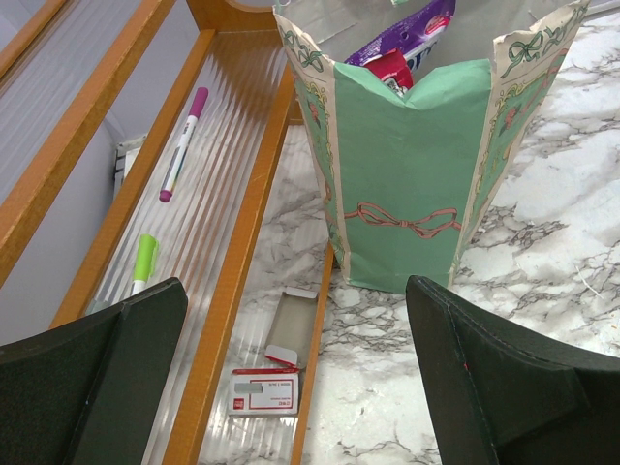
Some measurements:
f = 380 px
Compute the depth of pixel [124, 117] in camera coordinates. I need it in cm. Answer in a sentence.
Pixel [124, 117] is at a depth of 62.2 cm.
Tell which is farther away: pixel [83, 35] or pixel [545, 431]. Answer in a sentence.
Comparing pixel [83, 35] with pixel [545, 431], the object at greater depth is pixel [83, 35].
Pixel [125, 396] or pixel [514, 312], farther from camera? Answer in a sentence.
Ranking pixel [125, 396] and pixel [514, 312] by depth, the farther comes out as pixel [514, 312].
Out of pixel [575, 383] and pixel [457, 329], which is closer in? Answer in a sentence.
Of pixel [575, 383] and pixel [457, 329], the shallower in depth is pixel [575, 383].
